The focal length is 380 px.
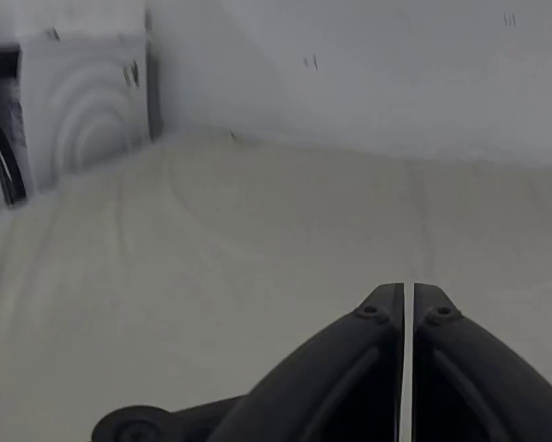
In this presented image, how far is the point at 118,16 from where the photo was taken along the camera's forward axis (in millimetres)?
1122

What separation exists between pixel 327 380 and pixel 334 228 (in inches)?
24.43

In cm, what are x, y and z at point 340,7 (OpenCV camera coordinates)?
(17.2, -67.3, 106.4)

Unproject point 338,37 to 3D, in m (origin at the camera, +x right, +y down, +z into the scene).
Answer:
(0.176, -0.584, 1.108)

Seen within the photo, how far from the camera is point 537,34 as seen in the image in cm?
86.1

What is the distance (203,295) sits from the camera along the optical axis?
0.539m

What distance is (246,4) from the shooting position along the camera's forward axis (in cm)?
117.5

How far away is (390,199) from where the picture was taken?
0.785 metres

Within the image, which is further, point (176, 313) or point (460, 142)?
point (460, 142)

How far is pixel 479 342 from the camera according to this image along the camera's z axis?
0.240ft

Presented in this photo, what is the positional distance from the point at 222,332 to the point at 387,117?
0.934 metres

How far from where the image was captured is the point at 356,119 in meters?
1.199

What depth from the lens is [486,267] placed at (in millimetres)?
533

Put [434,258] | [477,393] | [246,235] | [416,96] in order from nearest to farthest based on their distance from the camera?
[477,393]
[434,258]
[246,235]
[416,96]

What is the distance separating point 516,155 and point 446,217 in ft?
2.001

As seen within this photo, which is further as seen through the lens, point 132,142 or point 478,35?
point 132,142

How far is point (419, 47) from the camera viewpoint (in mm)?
1026

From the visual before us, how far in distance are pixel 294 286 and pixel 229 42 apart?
1.017 m

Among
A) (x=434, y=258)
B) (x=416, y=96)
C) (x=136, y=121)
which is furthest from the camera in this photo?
(x=136, y=121)

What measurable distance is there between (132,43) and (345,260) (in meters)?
1.056

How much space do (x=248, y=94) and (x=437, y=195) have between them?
796 mm

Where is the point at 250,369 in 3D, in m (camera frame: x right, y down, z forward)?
(-0.037, 0.166, 0.422)

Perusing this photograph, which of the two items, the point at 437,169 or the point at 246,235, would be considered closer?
the point at 246,235
